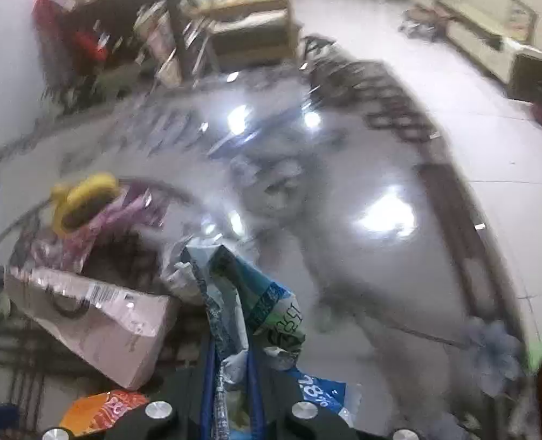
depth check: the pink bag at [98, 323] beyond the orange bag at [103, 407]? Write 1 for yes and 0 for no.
1

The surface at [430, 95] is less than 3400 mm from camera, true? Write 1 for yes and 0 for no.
1

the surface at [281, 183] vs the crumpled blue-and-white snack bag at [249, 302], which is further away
the surface at [281, 183]

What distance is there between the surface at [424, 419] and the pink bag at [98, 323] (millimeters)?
255 mm

